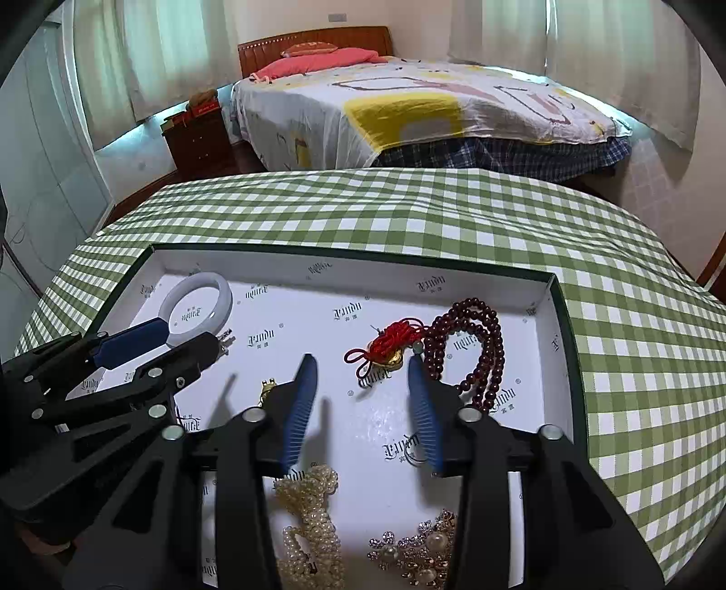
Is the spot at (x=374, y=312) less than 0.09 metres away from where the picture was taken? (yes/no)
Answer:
No
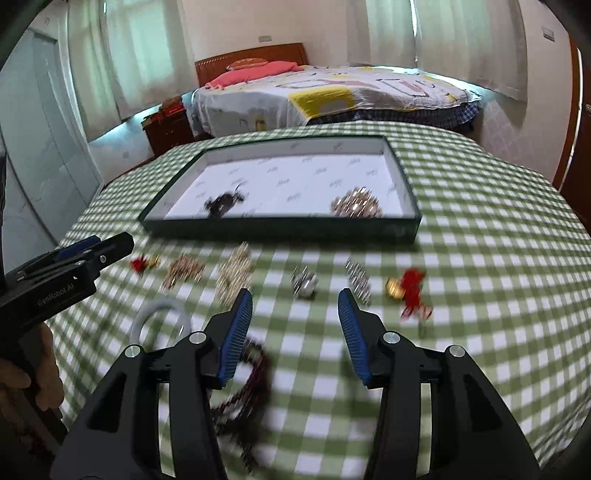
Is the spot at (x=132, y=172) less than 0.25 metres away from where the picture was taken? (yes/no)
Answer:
No
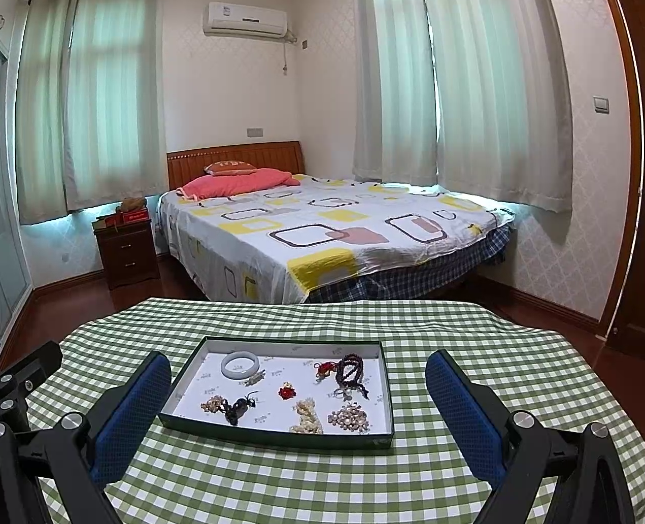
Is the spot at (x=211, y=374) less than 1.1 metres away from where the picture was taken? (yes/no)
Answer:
Yes
